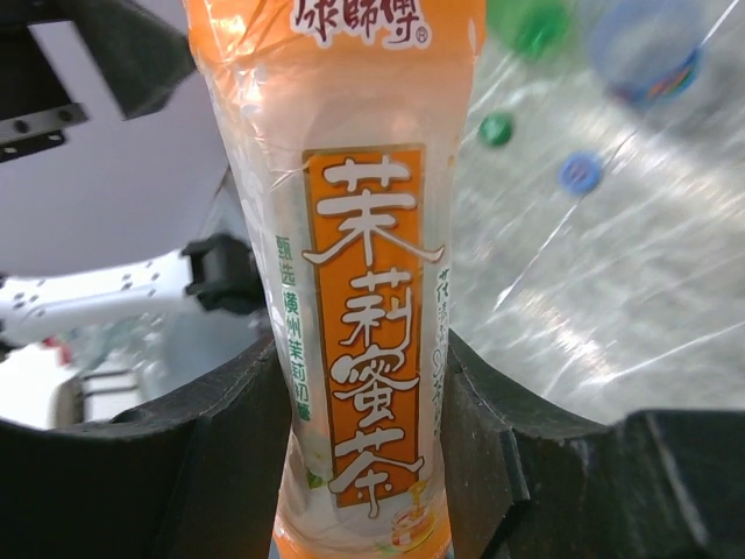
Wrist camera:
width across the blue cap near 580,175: 3.3 centimeters.
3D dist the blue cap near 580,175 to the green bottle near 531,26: 14.3 centimeters.
